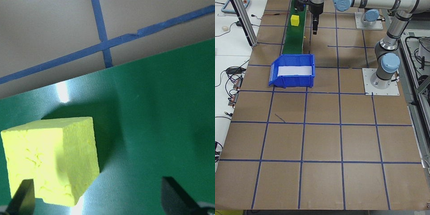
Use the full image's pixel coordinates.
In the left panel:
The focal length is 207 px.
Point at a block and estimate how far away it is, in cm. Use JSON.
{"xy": [50, 163], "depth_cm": 16.0}
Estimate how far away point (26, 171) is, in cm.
17.1
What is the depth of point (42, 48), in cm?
29.8
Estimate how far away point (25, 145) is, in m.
0.17
